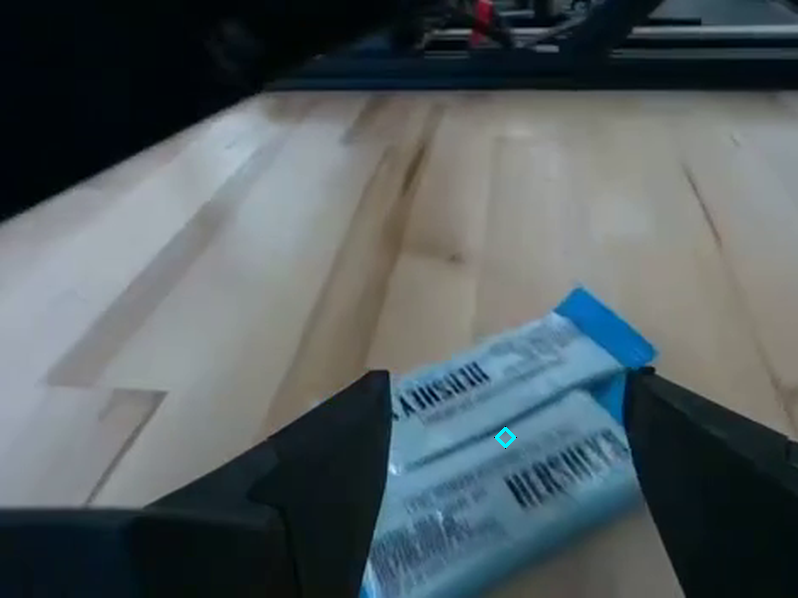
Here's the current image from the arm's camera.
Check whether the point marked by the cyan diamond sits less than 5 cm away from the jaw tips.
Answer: yes
